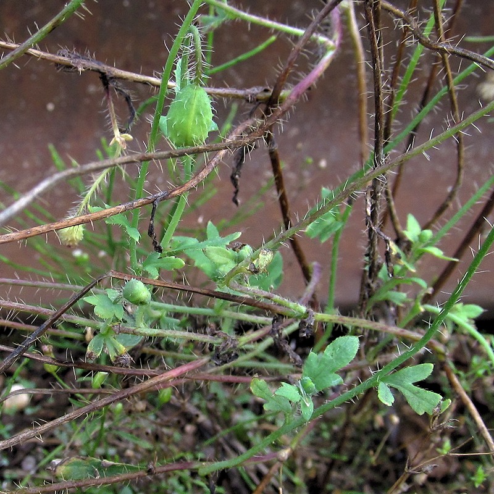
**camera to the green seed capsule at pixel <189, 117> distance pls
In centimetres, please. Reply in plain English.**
The camera is 18 cm from the green seed capsule at pixel <189, 117>.

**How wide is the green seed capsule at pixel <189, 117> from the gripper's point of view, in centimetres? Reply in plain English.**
Approximately 1 cm.

